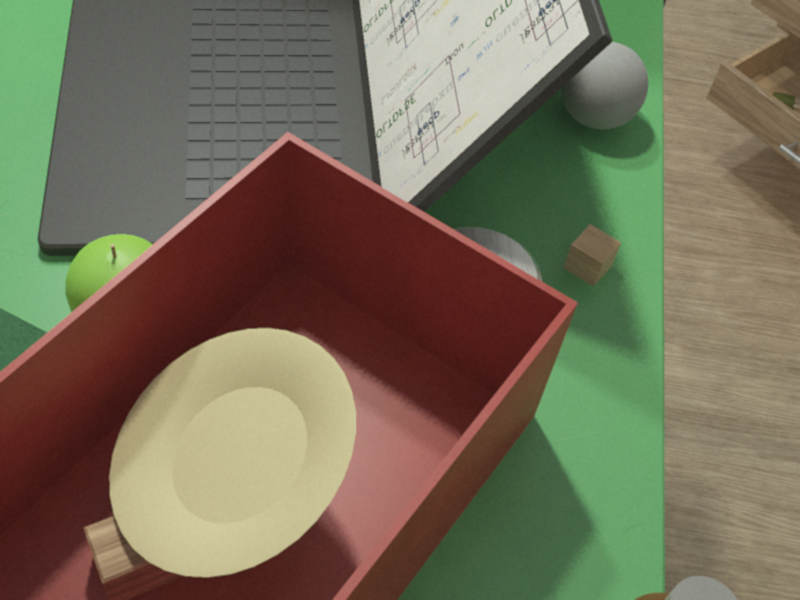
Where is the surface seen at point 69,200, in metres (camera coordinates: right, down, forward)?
(-0.227, -0.068, 0.697)

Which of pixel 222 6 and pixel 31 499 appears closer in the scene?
pixel 31 499

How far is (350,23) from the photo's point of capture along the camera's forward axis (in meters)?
0.838

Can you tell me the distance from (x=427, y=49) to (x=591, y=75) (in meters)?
0.127

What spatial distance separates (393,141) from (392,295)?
140 mm

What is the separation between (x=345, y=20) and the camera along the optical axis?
840mm

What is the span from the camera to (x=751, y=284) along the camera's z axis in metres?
1.815

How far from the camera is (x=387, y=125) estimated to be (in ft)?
2.428

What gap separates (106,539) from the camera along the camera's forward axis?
1.729 feet

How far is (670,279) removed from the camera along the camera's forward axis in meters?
1.806

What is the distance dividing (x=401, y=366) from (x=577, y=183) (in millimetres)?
220

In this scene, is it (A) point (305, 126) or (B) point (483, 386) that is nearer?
(B) point (483, 386)

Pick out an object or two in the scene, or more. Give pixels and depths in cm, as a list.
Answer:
- plate (232, 452): 54.1 cm
- ball (607, 89): 75.5 cm

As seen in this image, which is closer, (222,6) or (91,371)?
(91,371)

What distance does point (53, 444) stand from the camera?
556 mm

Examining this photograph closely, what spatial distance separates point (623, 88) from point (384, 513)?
371 millimetres

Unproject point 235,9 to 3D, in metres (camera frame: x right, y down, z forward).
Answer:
(-0.135, -0.239, 0.835)

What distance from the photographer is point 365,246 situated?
2.045 ft
